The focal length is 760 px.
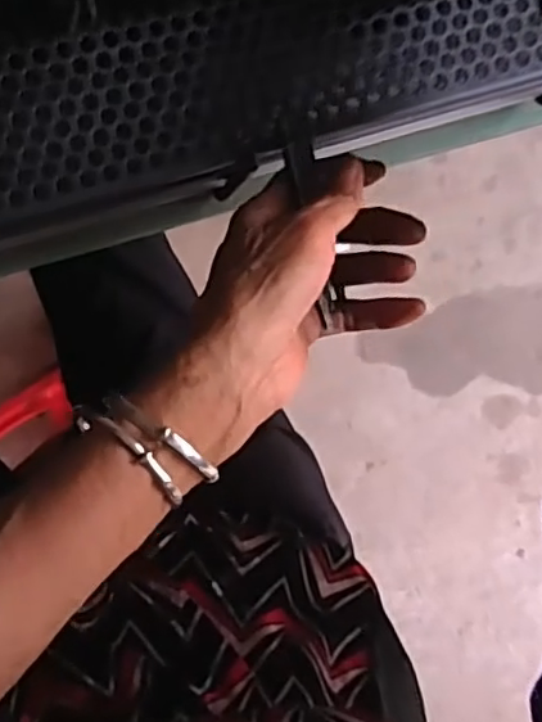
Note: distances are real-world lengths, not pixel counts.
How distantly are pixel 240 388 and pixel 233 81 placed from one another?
168 millimetres

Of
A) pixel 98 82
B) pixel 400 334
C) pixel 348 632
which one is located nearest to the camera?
pixel 98 82

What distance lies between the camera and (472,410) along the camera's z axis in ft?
3.971

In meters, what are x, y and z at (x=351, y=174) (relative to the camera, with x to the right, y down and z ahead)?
(0.034, -0.086, 0.361)

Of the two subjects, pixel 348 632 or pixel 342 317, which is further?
pixel 348 632

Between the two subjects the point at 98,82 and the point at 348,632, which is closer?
the point at 98,82

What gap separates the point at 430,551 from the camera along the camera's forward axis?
4.085 feet

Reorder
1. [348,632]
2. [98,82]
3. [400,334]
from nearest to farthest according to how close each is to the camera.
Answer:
[98,82] → [348,632] → [400,334]

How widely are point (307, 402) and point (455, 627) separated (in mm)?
420

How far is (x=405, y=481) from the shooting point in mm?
1149

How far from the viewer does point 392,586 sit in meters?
1.142

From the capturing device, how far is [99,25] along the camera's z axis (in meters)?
0.355

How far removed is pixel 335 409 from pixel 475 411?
0.762 ft

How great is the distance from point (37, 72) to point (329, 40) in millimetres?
148

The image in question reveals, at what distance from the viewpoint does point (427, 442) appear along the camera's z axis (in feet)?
4.016

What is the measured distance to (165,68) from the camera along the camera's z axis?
1.211 feet

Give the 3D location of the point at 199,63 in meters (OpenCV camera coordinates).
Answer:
(-0.037, -0.147, 0.374)

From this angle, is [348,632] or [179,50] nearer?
[179,50]

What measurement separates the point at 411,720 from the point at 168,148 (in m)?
0.340

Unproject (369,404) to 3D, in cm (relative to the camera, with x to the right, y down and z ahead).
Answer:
(13.0, 6.1, 113.1)

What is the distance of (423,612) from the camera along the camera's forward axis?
116.6cm

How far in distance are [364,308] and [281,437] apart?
164mm

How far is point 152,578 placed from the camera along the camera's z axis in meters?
0.408
